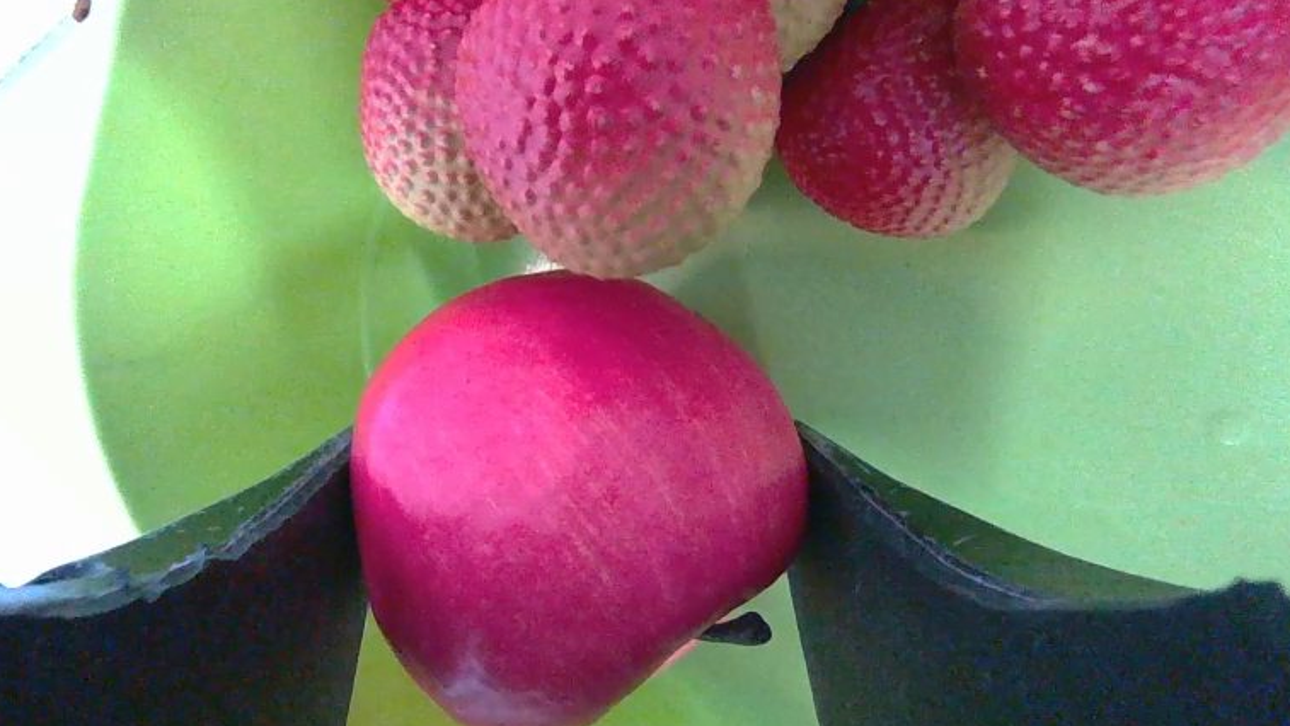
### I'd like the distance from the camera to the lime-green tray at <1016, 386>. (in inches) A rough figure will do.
5 in

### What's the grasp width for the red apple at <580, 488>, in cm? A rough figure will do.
7 cm

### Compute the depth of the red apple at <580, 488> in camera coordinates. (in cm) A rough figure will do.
9 cm

